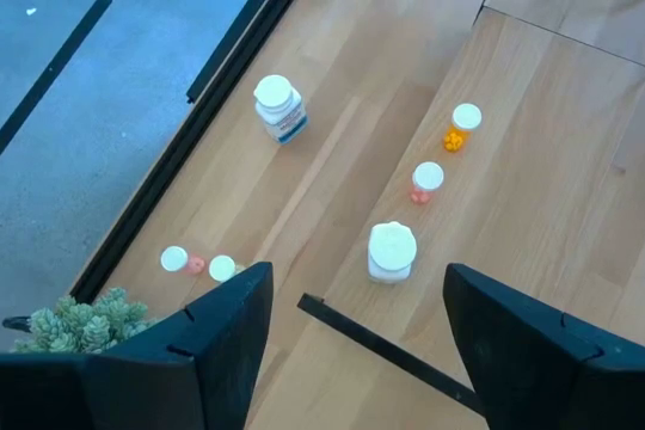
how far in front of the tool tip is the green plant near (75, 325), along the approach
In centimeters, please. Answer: 19.2 centimeters ahead.
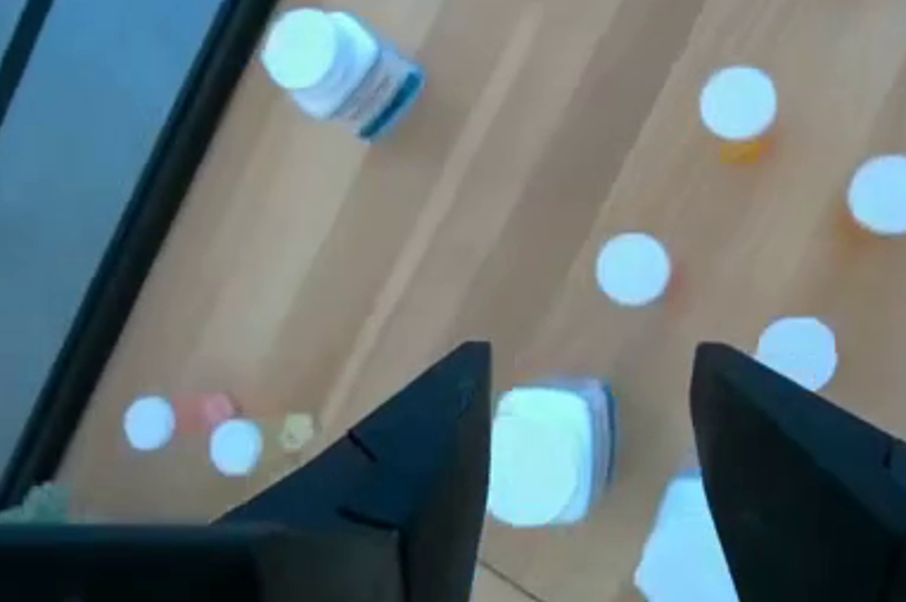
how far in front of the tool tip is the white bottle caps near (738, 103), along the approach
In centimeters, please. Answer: 18.1 centimeters ahead.
